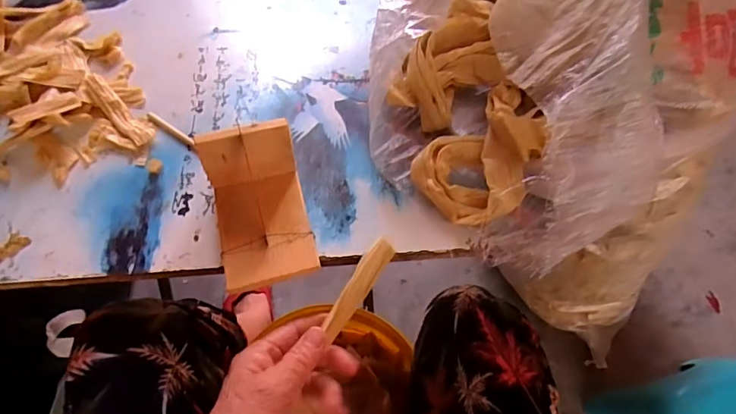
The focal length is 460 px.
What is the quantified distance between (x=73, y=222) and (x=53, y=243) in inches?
0.87

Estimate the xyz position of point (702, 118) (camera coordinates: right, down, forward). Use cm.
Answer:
(29.1, -7.7, 40.3)

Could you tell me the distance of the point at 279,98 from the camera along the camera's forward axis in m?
0.475

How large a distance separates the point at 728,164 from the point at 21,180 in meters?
1.248

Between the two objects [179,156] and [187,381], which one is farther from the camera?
[179,156]

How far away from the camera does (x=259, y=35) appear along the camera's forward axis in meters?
0.524

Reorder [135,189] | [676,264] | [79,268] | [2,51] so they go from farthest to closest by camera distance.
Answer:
[676,264] > [2,51] > [135,189] > [79,268]

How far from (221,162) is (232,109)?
10.6cm

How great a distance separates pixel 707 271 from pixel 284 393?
895 mm

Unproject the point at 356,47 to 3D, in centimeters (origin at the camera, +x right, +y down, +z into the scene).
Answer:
(-1.3, -17.8, 51.7)

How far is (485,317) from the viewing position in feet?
1.654

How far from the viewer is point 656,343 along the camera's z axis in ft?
2.634

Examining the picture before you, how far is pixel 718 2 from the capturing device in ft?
1.350

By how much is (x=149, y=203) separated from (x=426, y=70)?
278 mm

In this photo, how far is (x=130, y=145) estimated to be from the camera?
432 mm

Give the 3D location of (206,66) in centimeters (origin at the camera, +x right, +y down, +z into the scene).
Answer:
(-17.3, -15.1, 49.8)

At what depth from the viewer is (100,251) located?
380 mm

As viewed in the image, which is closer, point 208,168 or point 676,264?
point 208,168

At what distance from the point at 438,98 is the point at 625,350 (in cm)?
62.4

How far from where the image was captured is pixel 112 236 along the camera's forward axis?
0.387 m

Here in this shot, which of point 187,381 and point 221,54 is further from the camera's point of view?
point 221,54

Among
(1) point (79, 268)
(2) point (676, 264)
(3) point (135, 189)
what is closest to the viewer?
(1) point (79, 268)

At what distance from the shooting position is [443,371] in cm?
47.7
